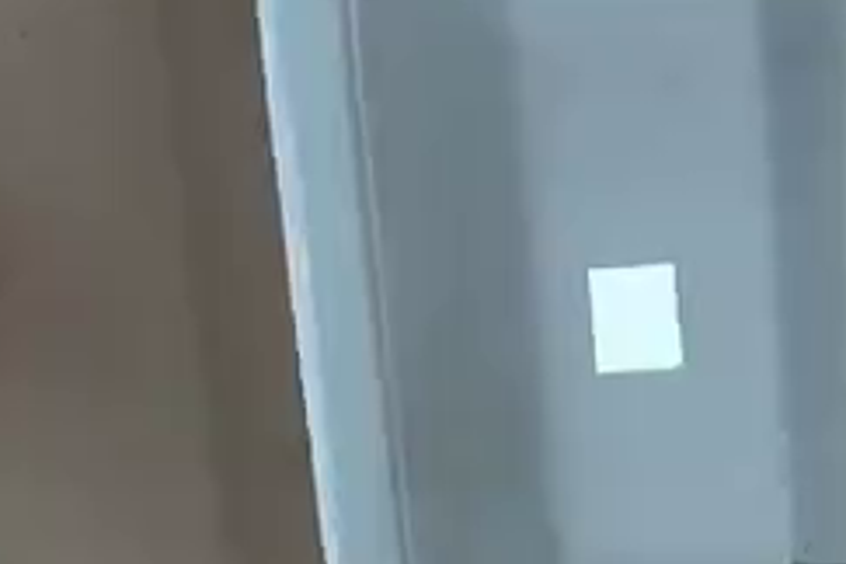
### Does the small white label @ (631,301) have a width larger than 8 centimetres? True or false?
False

